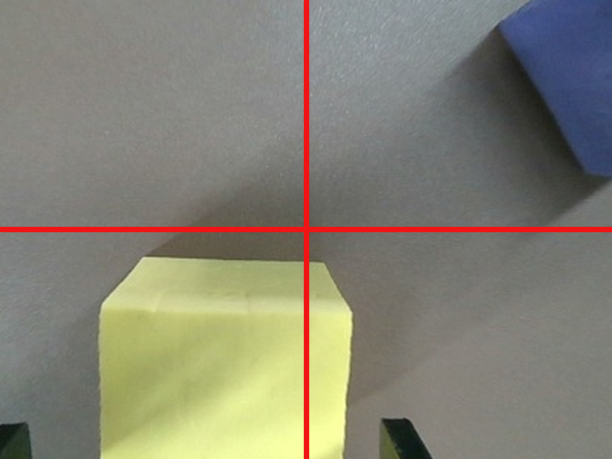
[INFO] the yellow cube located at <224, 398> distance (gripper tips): 0.02 m.
